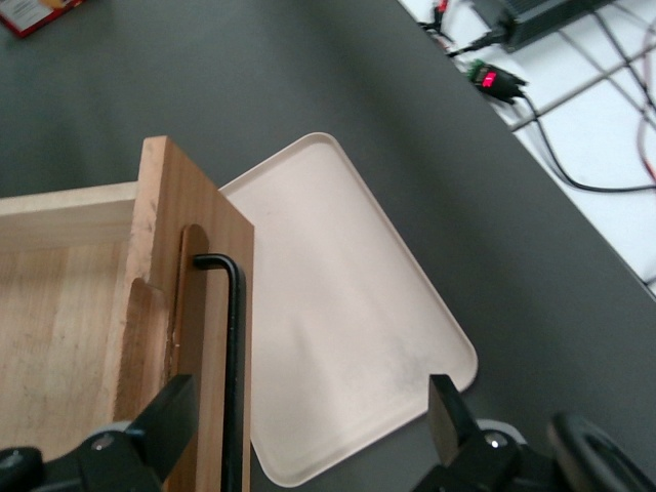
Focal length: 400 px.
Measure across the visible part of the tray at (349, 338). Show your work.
True span ≈ 38.8 cm
Opposite edges: (232, 180), (384, 435)
Span in pixels = √((384 − 232)² + (435 − 180)²) = 297 px
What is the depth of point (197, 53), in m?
0.670
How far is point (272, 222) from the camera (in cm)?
54.2
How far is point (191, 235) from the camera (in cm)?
21.3
